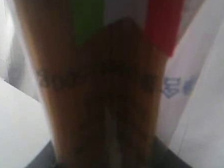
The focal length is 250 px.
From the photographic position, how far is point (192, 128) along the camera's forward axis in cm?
68.4

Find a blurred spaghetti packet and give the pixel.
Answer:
(99, 85)

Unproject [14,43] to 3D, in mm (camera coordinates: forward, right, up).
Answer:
(1162, -468, 192)

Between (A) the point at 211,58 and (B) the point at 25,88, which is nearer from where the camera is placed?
(A) the point at 211,58

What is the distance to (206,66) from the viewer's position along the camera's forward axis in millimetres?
620

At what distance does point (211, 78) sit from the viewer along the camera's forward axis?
618 millimetres

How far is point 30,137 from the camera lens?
751 millimetres

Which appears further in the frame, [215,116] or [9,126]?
[9,126]

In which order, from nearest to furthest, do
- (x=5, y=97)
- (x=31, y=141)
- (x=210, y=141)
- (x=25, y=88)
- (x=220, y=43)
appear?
(x=220, y=43)
(x=210, y=141)
(x=31, y=141)
(x=5, y=97)
(x=25, y=88)

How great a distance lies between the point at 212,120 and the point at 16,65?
0.925 meters

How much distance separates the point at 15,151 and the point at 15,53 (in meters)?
0.630

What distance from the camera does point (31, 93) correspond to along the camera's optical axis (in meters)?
1.166

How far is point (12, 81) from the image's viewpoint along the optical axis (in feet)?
4.093

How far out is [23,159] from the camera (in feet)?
2.158

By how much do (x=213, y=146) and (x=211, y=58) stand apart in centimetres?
22.7

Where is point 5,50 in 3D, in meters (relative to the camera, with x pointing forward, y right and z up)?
(1.226, -0.540, 0.172)

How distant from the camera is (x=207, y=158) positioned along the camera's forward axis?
67.6 cm

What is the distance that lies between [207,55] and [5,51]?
0.987 meters
